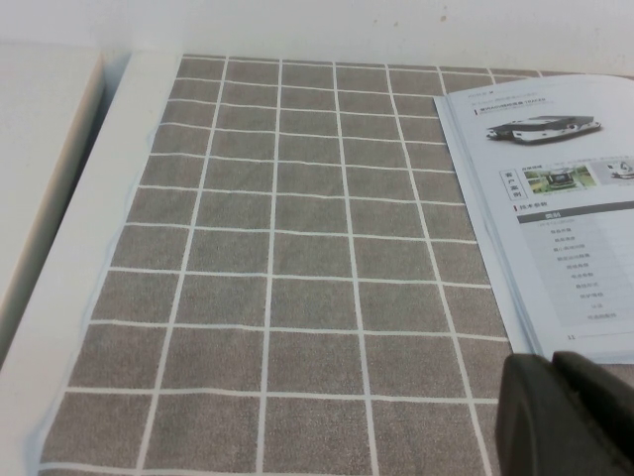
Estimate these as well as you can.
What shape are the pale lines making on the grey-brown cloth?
They form a grid of rectangles.
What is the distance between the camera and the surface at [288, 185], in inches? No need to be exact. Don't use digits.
sixteen inches
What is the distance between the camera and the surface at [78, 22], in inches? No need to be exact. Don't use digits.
twenty-one inches
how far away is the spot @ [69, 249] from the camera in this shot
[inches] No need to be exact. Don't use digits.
fourteen inches
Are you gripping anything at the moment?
Nothing that I can see.
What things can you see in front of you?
I can see a grey-brown cloth with a white grid, a printed booklet or stack of pages, a pale surface around the cloth, and part of a dark gripper.
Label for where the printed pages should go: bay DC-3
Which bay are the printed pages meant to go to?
The printed pages should go to bay DC-3.
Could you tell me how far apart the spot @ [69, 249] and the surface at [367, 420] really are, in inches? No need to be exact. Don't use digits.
eight inches
